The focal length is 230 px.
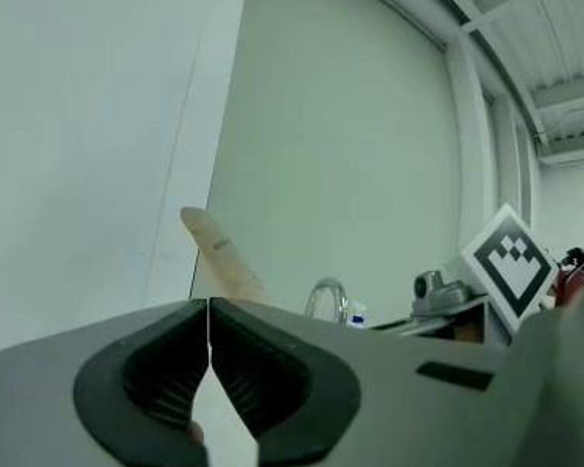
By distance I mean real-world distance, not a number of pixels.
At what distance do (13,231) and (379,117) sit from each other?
4.158 ft

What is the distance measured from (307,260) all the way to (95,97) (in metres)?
0.744

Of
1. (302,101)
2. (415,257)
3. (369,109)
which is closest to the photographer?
(302,101)

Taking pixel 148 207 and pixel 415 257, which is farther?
pixel 415 257

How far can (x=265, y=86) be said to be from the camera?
67.2 cm

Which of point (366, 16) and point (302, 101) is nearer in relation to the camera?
point (302, 101)

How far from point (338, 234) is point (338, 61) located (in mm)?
686

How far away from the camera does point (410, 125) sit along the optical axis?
3.580ft

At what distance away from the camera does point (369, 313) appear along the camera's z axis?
987 mm

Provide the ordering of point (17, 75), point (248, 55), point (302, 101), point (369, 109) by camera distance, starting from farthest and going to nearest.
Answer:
1. point (369, 109)
2. point (302, 101)
3. point (248, 55)
4. point (17, 75)

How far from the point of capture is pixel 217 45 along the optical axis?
44.2 centimetres

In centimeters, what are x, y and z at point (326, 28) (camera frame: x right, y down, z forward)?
(21.0, -84.0, 80.8)

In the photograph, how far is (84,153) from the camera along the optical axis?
0.321 metres

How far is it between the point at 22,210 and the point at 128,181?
0.239 meters

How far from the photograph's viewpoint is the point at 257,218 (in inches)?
26.99

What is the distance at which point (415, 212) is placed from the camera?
1.114m

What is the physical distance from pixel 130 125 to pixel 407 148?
3.714 ft

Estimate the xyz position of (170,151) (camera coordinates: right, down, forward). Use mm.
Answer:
(-243, -167, 415)

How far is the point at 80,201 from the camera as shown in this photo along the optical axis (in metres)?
0.328

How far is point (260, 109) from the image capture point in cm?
66.8

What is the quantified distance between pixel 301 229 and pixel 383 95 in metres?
0.748

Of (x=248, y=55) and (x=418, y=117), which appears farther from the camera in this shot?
(x=418, y=117)

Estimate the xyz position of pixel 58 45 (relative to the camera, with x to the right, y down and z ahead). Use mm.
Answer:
(-486, -415, 239)
